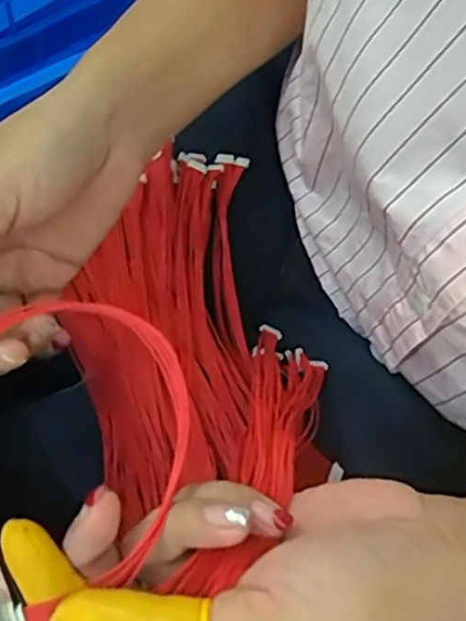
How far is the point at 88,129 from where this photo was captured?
0.280m

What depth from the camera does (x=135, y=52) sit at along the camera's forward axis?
1.008 ft

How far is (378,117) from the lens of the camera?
26.5cm

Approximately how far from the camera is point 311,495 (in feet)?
0.885

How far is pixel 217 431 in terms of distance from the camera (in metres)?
0.349

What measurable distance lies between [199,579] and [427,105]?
0.605 feet

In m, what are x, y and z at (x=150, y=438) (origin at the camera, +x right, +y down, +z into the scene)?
(-0.042, 0.062, 0.343)

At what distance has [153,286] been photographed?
377 mm

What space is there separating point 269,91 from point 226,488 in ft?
0.883

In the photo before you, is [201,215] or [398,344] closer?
[398,344]

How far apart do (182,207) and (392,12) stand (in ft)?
0.636

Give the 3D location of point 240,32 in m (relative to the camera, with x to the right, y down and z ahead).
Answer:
(0.004, -0.147, 0.347)

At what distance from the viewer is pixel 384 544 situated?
227 millimetres

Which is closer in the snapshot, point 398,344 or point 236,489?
point 236,489

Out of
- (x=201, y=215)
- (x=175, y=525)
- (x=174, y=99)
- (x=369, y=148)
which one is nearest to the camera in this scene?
(x=175, y=525)

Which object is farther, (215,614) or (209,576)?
(209,576)

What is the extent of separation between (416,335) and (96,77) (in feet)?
0.597

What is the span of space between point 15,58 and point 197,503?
62.9cm

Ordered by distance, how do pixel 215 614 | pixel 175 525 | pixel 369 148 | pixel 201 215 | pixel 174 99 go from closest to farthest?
pixel 215 614
pixel 175 525
pixel 369 148
pixel 174 99
pixel 201 215

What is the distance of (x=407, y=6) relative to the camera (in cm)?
23.9

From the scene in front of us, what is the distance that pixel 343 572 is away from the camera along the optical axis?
21.6 centimetres

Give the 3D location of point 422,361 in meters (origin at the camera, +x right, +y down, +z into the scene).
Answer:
(0.085, 0.021, 0.329)
